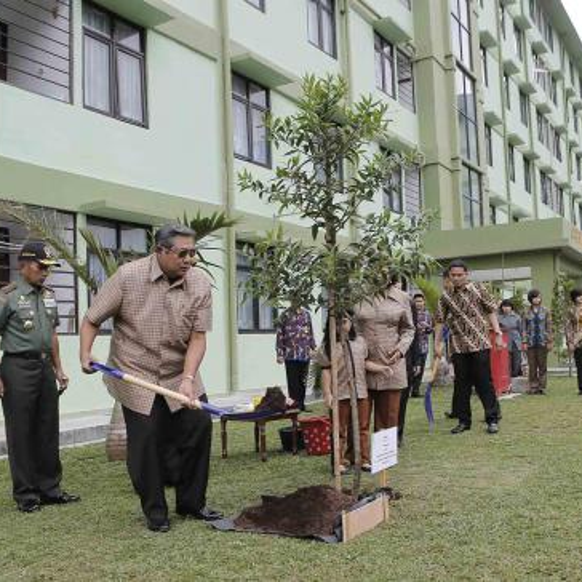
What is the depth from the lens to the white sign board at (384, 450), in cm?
502.0
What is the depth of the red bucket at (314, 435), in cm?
747.3
